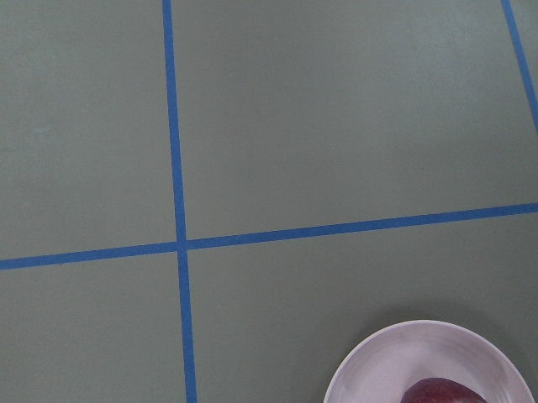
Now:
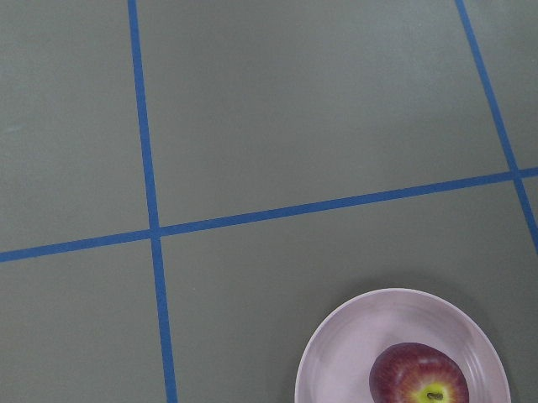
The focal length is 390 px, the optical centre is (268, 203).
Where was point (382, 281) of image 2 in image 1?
[414, 310]
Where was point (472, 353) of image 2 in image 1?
[505, 392]
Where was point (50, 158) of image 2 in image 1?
[77, 162]
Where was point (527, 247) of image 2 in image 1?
out of view
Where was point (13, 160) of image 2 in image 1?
[41, 163]
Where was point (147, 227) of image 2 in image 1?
[174, 240]
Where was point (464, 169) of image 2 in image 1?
[506, 196]
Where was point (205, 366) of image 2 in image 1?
[227, 386]
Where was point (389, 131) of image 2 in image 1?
[429, 151]
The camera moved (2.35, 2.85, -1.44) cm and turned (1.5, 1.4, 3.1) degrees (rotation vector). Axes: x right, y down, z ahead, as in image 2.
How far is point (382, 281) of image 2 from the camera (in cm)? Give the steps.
Same point in image 1: (414, 310)
Lens distortion: small
Corrected for the turn = (414, 310) rotated by (-1.5, -1.4, -3.1) degrees = (410, 312)
Disparity in y = 312 − 281 = 31 px
Pixels from centre = 312 − 203 = 109 px
Depth = (focal length × move down − pixels from centre × move ahead) / disparity = (390 × 2.85 − 109 × (-1.44)) / 31 = (1111.5 − (-156.96)) / 31 = 1268.46 / 31 = 40.9 cm
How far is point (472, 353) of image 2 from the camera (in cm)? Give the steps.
Same point in image 1: (505, 392)
Lens distortion: small
Corrected for the turn = (505, 392) rotated by (-1.5, -1.4, -3.1) degrees = (505, 389)
Disparity in y = 389 − 353 = 36 px
Pixels from centre = 389 − 203 = 186 px
Depth = (focal length × move down − pixels from centre × move ahead) / disparity = (390 × 2.85 − 186 × (-1.44)) / 36 = (1111.5 − (-267.84)) / 36 = 1379.34 / 36 = 38.3 cm
